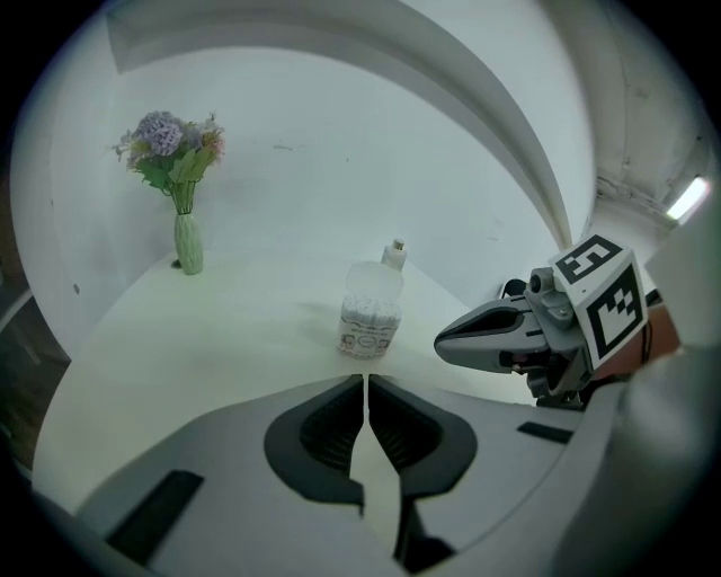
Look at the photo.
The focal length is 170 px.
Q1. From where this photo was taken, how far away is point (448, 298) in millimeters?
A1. 445

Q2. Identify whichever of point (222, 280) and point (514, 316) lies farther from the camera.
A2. point (222, 280)

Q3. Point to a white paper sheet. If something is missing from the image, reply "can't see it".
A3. can't see it

